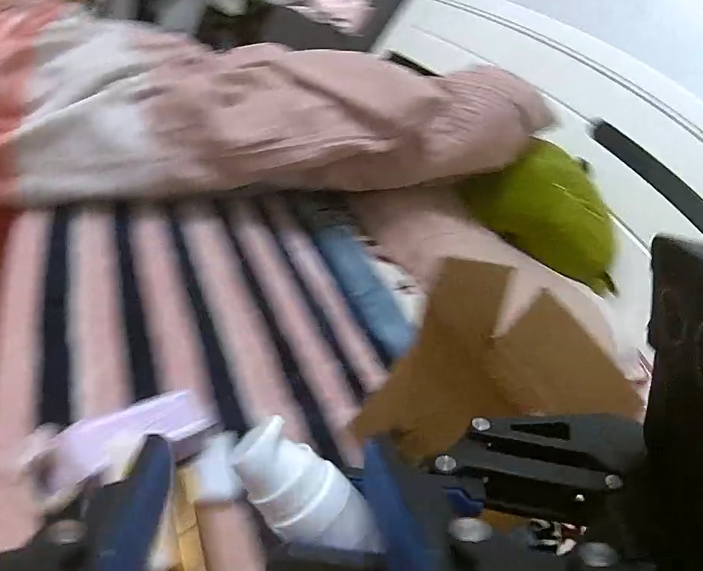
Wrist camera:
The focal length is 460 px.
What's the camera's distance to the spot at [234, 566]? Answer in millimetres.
About 240 millimetres.
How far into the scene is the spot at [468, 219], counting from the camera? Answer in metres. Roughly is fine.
About 0.83 metres from the camera.
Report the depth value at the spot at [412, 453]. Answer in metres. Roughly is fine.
Approximately 0.33 metres.
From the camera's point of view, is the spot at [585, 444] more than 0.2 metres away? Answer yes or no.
No
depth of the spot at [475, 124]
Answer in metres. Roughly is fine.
The depth is 0.70 metres.
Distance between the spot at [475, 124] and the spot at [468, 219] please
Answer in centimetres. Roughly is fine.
It's about 19 centimetres.
